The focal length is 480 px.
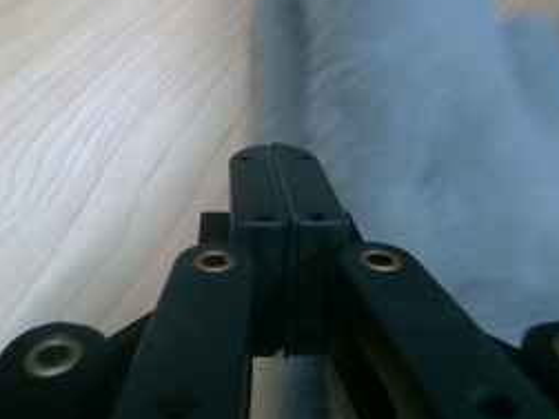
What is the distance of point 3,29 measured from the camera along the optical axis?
0.176 m

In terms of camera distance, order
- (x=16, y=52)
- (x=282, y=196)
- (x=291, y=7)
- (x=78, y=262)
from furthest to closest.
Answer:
(x=291, y=7), (x=16, y=52), (x=78, y=262), (x=282, y=196)

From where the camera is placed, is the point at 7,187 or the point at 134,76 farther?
the point at 134,76

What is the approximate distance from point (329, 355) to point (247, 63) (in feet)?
0.477

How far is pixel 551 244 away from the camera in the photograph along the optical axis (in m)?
0.204

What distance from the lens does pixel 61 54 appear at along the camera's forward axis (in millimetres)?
179

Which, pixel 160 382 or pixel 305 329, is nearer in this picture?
pixel 160 382

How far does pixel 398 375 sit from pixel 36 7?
196 millimetres

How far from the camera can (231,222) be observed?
0.286 feet

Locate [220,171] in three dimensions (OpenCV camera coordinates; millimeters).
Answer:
(-22, -14, 179)

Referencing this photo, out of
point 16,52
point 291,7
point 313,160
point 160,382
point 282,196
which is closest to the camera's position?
point 160,382

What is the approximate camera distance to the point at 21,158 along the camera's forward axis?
16.0 centimetres

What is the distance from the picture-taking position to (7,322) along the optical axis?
141 mm

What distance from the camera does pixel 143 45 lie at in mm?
190

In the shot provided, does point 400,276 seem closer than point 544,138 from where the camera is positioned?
Yes

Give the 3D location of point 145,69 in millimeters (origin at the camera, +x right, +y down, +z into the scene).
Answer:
(-54, -56, 187)

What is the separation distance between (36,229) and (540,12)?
10.79 inches

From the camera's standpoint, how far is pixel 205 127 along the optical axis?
184 millimetres

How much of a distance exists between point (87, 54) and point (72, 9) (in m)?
0.023

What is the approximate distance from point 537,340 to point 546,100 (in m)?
0.192

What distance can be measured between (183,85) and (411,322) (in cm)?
15.1

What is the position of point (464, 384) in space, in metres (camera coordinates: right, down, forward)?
(0.020, 0.019, 0.054)

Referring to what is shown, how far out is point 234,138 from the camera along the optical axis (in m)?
0.186
